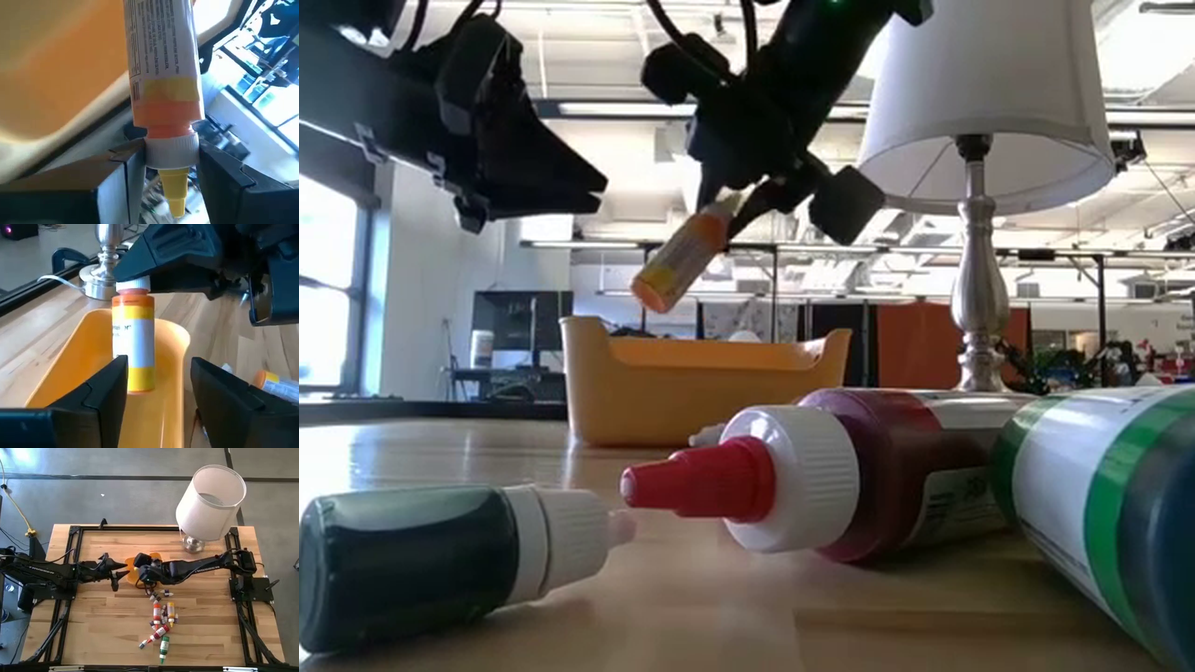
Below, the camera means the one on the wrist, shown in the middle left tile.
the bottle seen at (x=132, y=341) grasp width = 3.2 centimetres
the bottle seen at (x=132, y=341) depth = 15.7 centimetres
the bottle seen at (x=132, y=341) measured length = 8.2 centimetres
